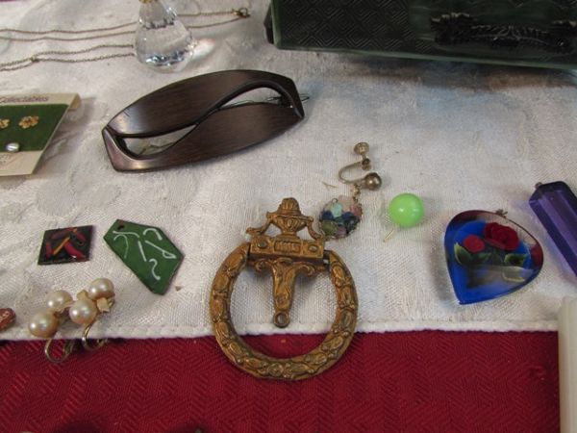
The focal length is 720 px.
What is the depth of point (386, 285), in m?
0.308
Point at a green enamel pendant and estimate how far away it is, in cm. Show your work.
Position in the image: (145, 253)
Endpoints: (113, 223), (171, 277)
Apparent size = √((171 - 113)² + (277 - 223)²) = 79 px
Physical size ≈ 3.5 cm
Depth = focal length · physical size / apparent size = 720 · 3.5 / 79 = 31.9 cm
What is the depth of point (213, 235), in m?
0.326
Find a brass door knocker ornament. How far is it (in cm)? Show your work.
Position in the image: (285, 277)
Endpoints: (285, 198), (285, 379)
Apparent size = 379 - 198 = 181 px
Physical size ≈ 7.5 cm
Depth = focal length · physical size / apparent size = 720 · 7.5 / 181 = 29.8 cm
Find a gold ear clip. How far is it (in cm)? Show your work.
Position in the image: (74, 314)
Endpoints: (44, 345), (112, 285)
Apparent size = √((112 - 44)² + (345 - 285)²) = 91 px
Physical size ≈ 3.7 cm
Depth = focal length · physical size / apparent size = 720 · 3.7 / 91 = 29.3 cm
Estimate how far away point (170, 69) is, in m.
0.408
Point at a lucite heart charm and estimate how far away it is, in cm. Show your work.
Position in the image: (489, 256)
Endpoints: (444, 245), (540, 267)
Apparent size = √((540 - 444)² + (267 - 245)²) = 98 px
Physical size ≈ 4.2 cm
Depth = focal length · physical size / apparent size = 720 · 4.2 / 98 = 30.9 cm
